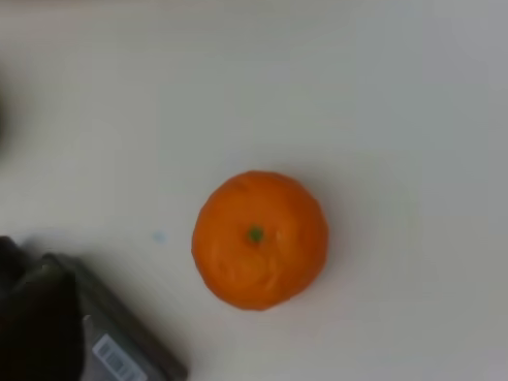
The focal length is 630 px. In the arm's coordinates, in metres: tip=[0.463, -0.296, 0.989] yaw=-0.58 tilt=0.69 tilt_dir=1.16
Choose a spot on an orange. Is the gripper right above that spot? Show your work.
Orange: pixel (260, 240)
Spot straight below the gripper: (343, 306)
Error right in the image: about -0.040 m
Error up in the image: about 0.032 m
Image right, in the arm's axes = (cos(yaw), sin(yaw)) = (cos(-0.58), sin(-0.58)) = (0.836, -0.548)
Image up, in the arm's axes = (-sin(yaw), cos(yaw)) = (0.548, 0.836)
Move = error right * image right + error up * image up = -0.040 * (0.836, -0.548) + 0.032 * (0.548, 0.836) = (-0.016, 0.049) m
New position = tip + move = (0.463, -0.296) + (-0.016, 0.049) = (0.447, -0.247) m
Length of the move = sqrt((-0.016)^2 + 0.049^2) = 0.052 m
Lined up (within 0.02 m)? 0.052 >= 0.02, so no
